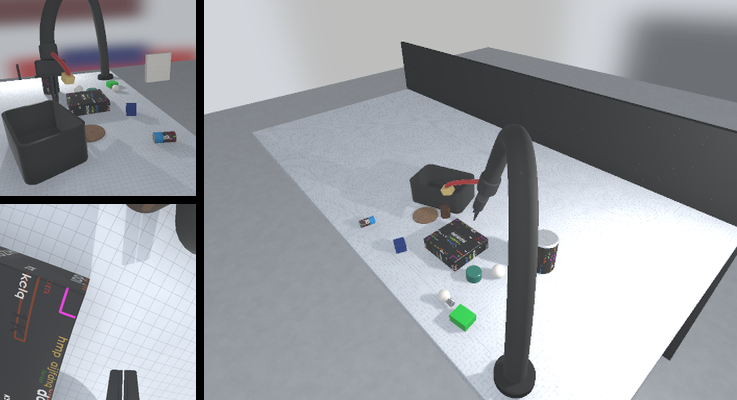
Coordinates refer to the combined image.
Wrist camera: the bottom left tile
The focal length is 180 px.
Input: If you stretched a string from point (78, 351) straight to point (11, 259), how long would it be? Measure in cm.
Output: 8.8 centimeters
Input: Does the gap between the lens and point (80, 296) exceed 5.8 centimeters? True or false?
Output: true
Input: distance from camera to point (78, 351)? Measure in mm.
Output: 147 millimeters
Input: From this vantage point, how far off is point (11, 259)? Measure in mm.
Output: 98 millimeters
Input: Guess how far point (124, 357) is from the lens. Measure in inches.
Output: 5.8 inches
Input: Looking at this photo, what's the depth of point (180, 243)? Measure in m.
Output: 0.117 meters
